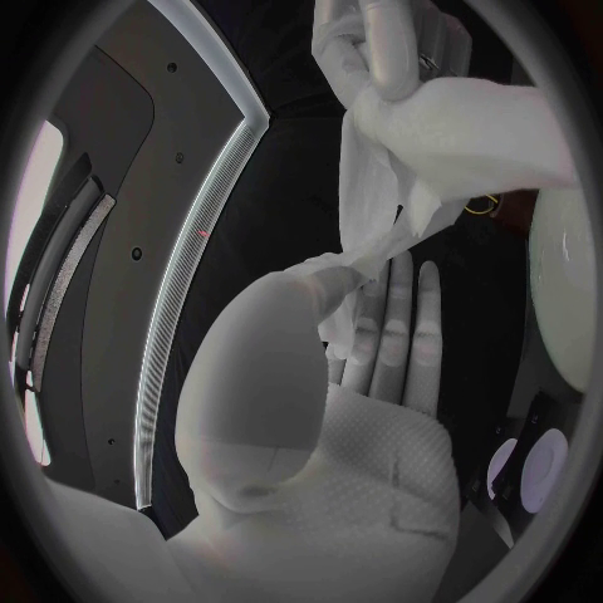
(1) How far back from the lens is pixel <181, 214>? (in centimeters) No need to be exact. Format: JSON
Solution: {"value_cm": 91}
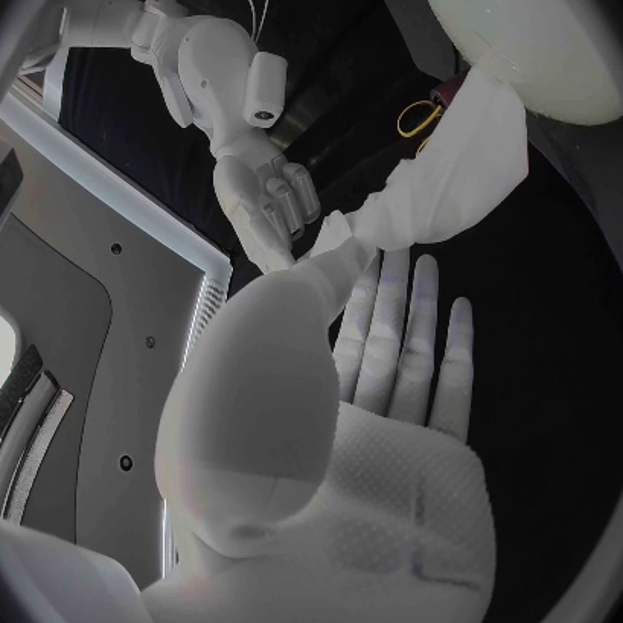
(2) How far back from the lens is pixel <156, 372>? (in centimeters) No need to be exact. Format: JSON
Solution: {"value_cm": 97}
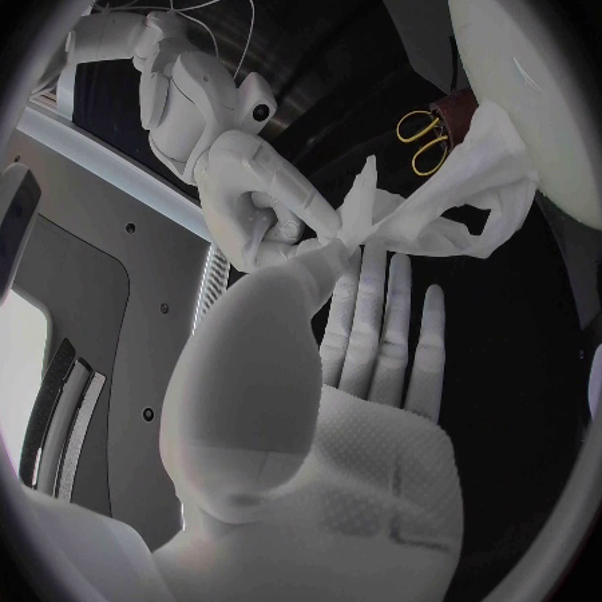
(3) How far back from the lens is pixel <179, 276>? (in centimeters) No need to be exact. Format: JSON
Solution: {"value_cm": 114}
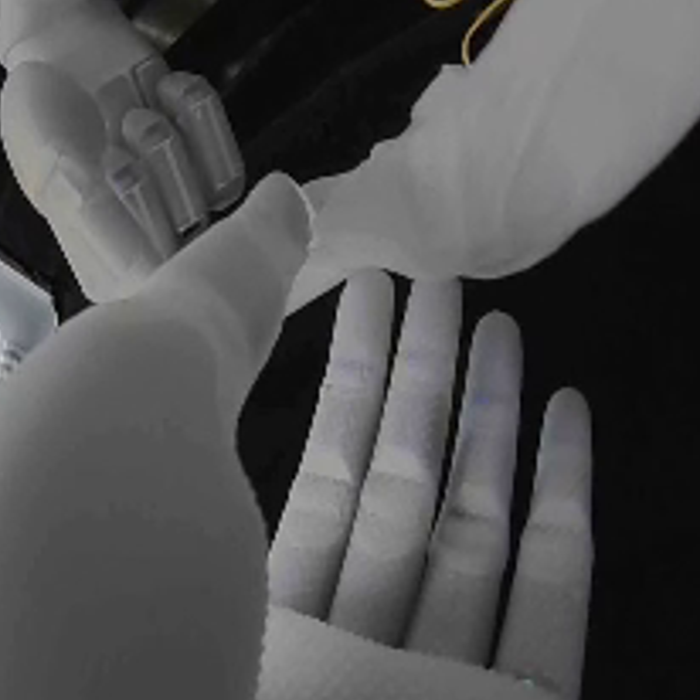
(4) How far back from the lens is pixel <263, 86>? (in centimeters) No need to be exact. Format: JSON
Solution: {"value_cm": 116}
